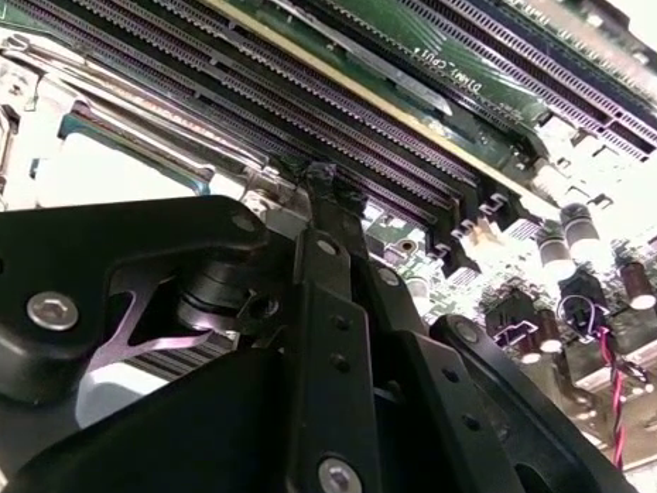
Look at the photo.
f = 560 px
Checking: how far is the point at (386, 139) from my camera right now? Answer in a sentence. The point at (386, 139) appears at a camera distance of 141 millimeters.
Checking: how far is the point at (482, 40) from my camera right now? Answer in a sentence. The point at (482, 40) appears at a camera distance of 113 millimeters.
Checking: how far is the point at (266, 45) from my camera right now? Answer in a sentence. The point at (266, 45) appears at a camera distance of 124 millimeters.
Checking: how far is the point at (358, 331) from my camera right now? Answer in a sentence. The point at (358, 331) appears at a camera distance of 92 millimeters.
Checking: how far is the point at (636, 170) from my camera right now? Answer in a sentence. The point at (636, 170) appears at a camera distance of 143 millimeters.
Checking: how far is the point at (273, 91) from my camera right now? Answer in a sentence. The point at (273, 91) appears at a camera distance of 132 millimeters.
